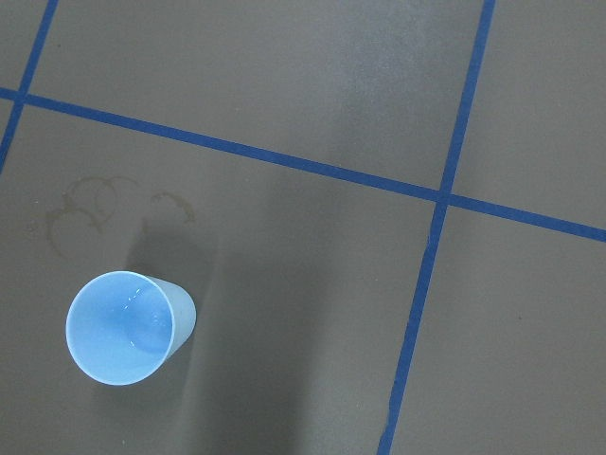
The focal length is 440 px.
Q1. What's the z-distance of the spot at 383,315 from the camera?
A1. 37.0 centimeters

Q2. i need the depth for the spot at 354,63
A2. 39.3 centimeters

Q3. What's the distance to the spot at 241,389 from the camera position?
A3. 37.1 centimeters

Q4. what depth is the spot at 604,434 at
A4. 35.1 centimeters

Q5. How far is the spot at 372,252 from me, looking through this camera?
A5. 37.6 centimeters

Q6. Measure the spot at 4,127 to the spot at 372,252, straight line.
A6. 36.0 centimeters

Q7. Give me the range from the camera to the spot at 4,127.
A7. 40.8 centimeters

